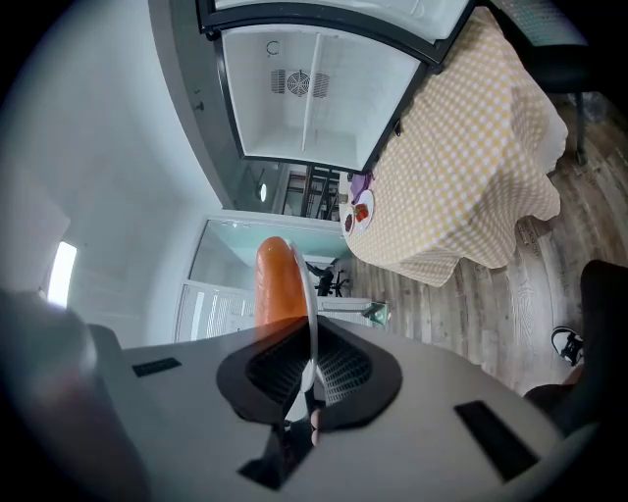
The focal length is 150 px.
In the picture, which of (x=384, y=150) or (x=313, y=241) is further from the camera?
(x=313, y=241)

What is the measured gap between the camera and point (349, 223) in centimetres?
64.4

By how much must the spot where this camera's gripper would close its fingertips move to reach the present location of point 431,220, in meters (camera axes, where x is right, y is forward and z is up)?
(0.219, 0.123, 0.102)

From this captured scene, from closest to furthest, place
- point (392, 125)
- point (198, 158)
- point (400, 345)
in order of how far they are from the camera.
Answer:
point (400, 345), point (392, 125), point (198, 158)

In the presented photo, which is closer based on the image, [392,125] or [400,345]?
[400,345]

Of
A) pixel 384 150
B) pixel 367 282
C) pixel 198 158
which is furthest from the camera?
pixel 367 282

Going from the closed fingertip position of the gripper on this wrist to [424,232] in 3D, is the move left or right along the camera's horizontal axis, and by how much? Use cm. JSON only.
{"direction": "right", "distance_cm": 21.5}

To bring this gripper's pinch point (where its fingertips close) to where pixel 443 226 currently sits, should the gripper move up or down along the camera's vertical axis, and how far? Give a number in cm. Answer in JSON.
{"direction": "up", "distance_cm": 8.7}

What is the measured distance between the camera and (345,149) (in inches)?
18.15

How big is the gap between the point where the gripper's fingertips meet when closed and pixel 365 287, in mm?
1884

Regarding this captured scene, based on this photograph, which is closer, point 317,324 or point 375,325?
point 317,324

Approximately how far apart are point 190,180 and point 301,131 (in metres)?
1.677

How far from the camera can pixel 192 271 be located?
1.509 metres

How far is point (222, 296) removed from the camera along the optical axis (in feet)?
4.690

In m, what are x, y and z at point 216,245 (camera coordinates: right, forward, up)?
(-1.523, 2.041, 0.019)

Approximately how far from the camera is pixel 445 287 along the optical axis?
28.97 inches

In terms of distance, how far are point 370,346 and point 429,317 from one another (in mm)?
1150

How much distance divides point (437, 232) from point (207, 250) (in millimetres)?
2355

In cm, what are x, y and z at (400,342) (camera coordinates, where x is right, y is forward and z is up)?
(4.5, 6.4, -5.1)

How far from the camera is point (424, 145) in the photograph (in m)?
0.229

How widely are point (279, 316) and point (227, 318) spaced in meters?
1.696

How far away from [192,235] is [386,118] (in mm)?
2211

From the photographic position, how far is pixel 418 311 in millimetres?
928

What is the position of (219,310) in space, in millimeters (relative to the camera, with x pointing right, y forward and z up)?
(-1036, 1369, -687)

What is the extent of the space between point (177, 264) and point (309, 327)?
216.4 centimetres

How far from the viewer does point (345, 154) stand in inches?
17.78

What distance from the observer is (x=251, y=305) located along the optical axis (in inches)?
57.24
